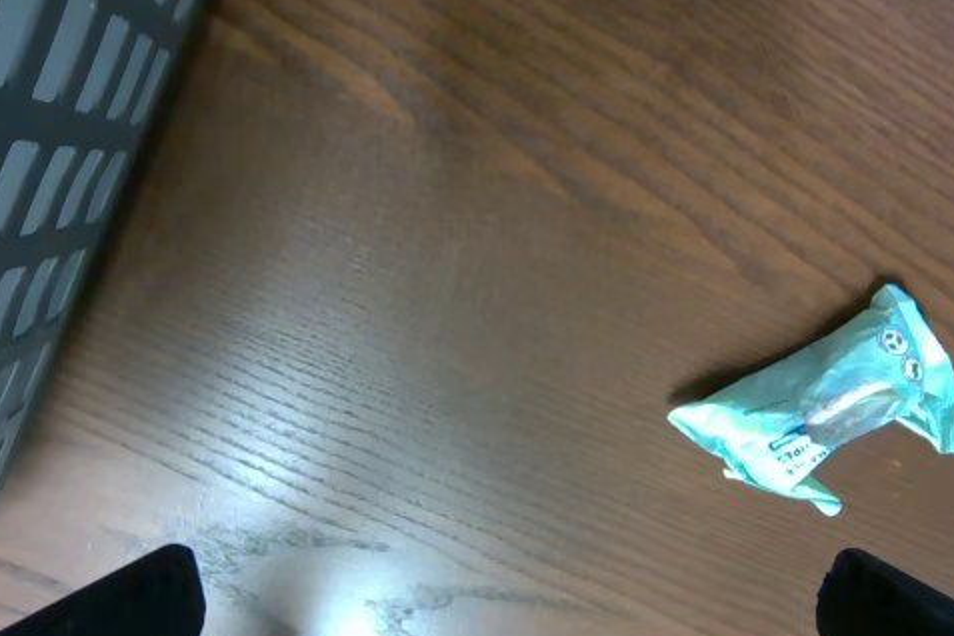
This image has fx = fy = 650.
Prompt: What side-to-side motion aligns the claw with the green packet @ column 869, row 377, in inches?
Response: For the green packet @ column 869, row 377: 6.2 in to the right.

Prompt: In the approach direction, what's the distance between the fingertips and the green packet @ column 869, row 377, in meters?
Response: Around 0.178 m forward.

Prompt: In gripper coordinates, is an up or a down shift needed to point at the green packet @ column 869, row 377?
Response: In the end effector's frame, pointing straight at the green packet @ column 869, row 377 requires the gripper to move down.

